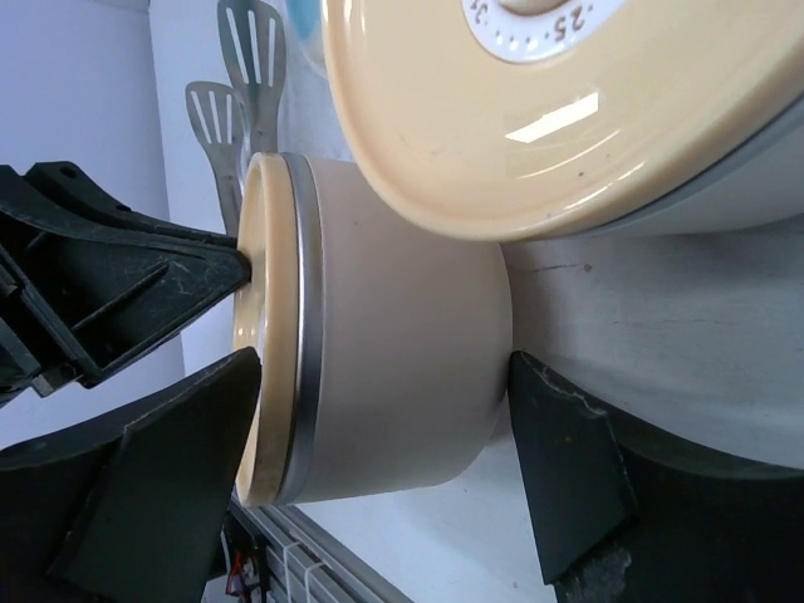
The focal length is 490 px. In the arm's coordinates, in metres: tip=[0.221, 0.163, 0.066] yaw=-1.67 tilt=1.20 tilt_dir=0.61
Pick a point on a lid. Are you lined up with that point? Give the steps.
Lid: at (504, 119)
Spot straight below the gripper: (507, 349)
Offset right in the picture ≈ 0.072 m
Offset up in the picture ≈ 0.052 m
Picture right, in the arm's axes = (cos(yaw), sin(yaw)) = (cos(-1.67), sin(-1.67)) = (-0.099, -0.995)
Picture up, in the arm's axes = (-sin(yaw), cos(yaw)) = (0.995, -0.099)
Move = offset right * picture right + offset up * picture up = 0.072 * (-0.099, -0.995) + 0.052 * (0.995, -0.099) = (0.045, -0.077) m
New position = tip + move = (0.221, 0.163) + (0.045, -0.077) = (0.266, 0.086) m
Length of the move = sqrt(0.045^2 + (-0.077)^2) = 0.089 m
Lined up (within 0.02 m)? 0.089 >= 0.02, so no
